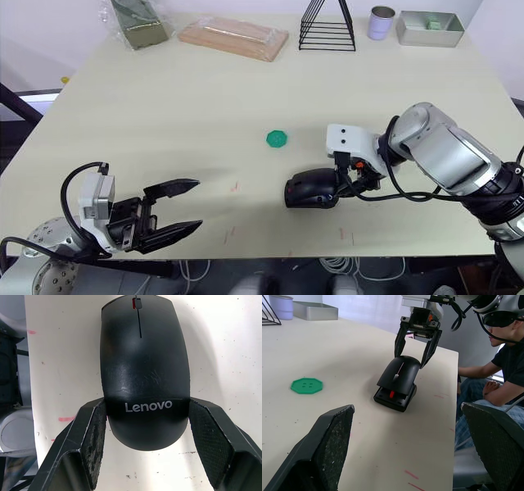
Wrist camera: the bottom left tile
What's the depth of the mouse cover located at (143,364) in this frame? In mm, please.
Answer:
88
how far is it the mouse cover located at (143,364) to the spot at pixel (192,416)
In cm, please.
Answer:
3.9
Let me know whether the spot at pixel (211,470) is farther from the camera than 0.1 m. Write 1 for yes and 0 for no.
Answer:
0
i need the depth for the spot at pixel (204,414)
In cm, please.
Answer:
7.2
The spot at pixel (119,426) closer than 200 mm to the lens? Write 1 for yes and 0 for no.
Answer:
1
